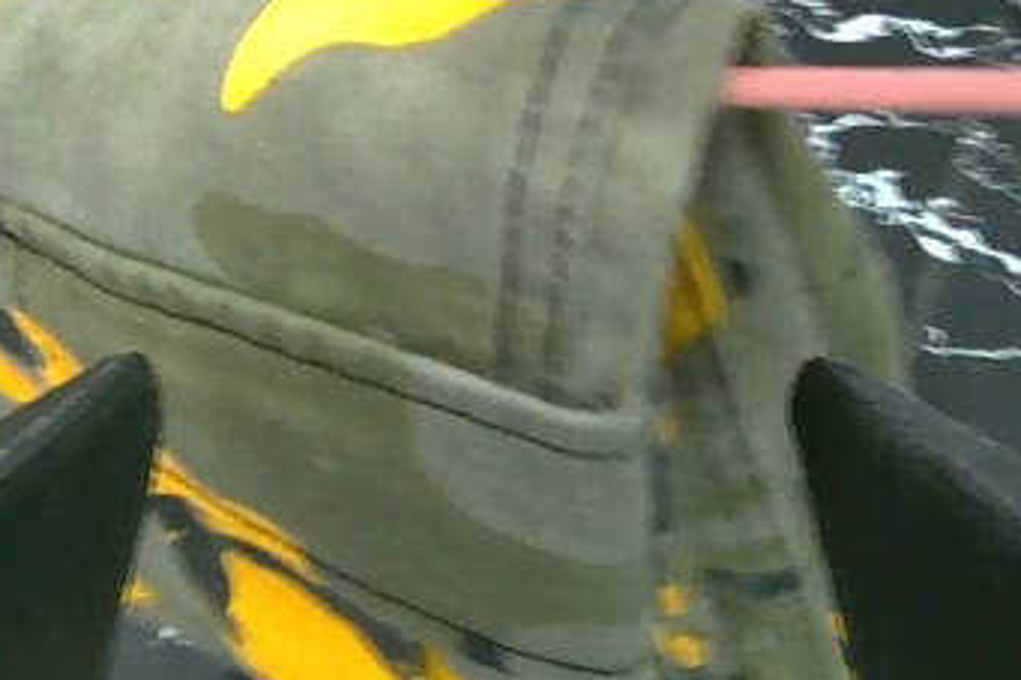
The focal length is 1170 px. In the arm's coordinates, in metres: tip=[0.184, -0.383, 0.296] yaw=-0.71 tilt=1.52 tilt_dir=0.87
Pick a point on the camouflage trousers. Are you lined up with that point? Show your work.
Camouflage trousers: at (438, 295)
Where the gripper would land if lowered vertically: (486, 396)
Offset right in the picture ≈ -0.002 m
Offset up in the picture ≈ 0.002 m
Picture right, in the arm's axes = (cos(yaw), sin(yaw)) = (cos(-0.71), sin(-0.71)) = (0.758, -0.652)
Picture up, in the arm's axes = (-sin(yaw), cos(yaw)) = (0.652, 0.758)
Move = offset right × picture right + offset up × picture up = -0.002 × (0.758, -0.652) + 0.002 × (0.652, 0.758) = (0.000, 0.003) m
Goal = tip + move = (0.184, -0.383) + (0.000, 0.003) = (0.184, -0.380) m
Length of the move = √(0.000² + 0.003²) = 0.003 m
Lined up (within 0.02 m)? 0.003 < 0.02, so yes
